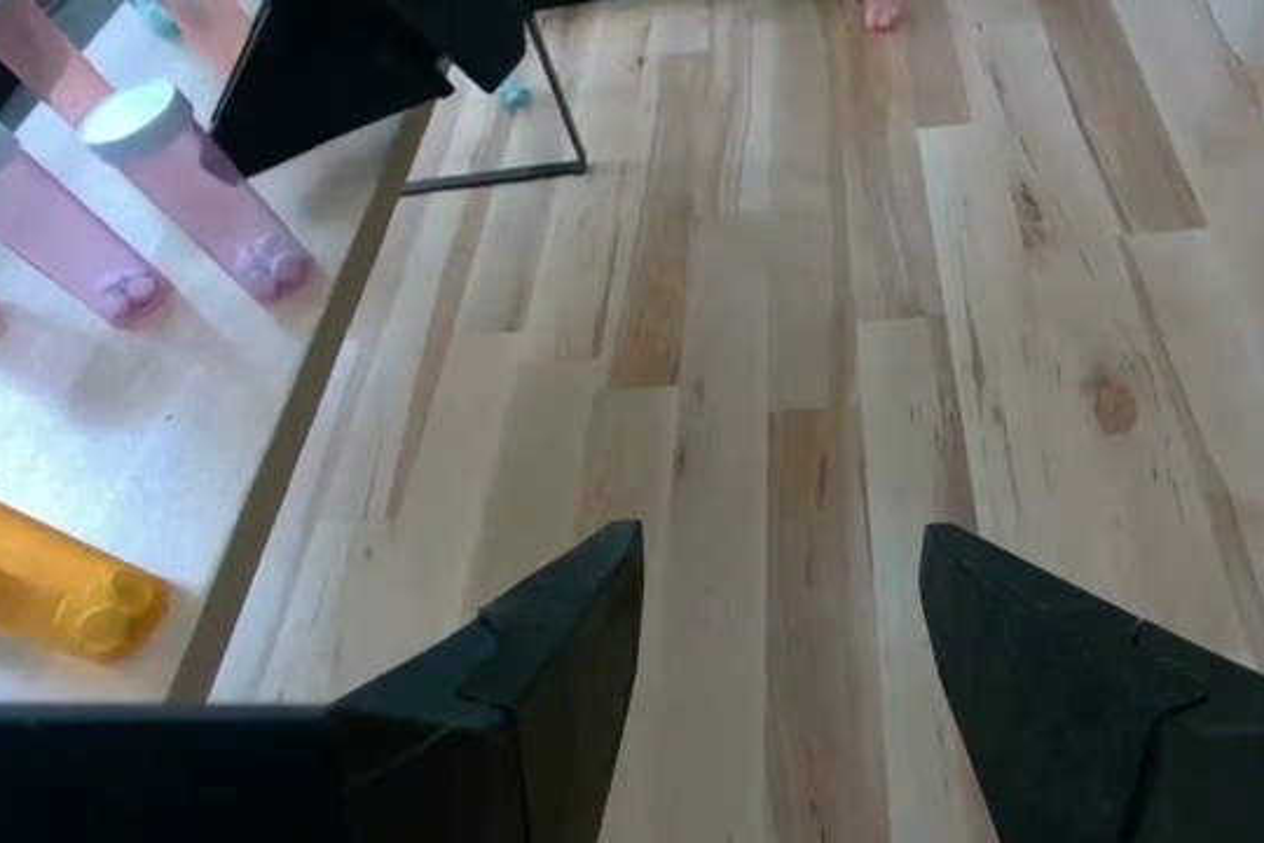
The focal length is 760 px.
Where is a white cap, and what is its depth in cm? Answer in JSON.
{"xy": [139, 118], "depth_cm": 19.2}
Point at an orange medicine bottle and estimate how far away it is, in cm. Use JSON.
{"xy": [64, 598], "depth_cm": 16.8}
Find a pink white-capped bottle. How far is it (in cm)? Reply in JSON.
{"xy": [33, 50], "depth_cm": 28.7}
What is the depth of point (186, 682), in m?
0.176
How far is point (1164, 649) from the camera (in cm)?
6.9
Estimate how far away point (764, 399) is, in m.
0.367
